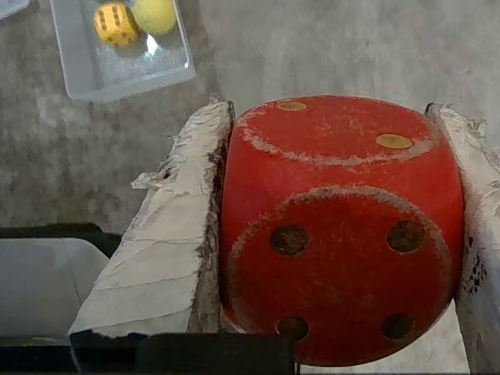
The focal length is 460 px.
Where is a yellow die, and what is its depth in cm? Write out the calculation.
Pixel: (115, 27)
Edge pixels: (105, 3), (123, 45)
Size in pixels = √((123 − 105)² + (45 − 3)²) = 46 px
Physical size ≈ 6.5 cm
Distance from the camera = focal length × physical size / size in pixels = 460 × 6.5 / 46 = 65.0 cm
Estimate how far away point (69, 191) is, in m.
0.69
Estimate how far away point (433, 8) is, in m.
0.70
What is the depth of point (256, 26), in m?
0.71
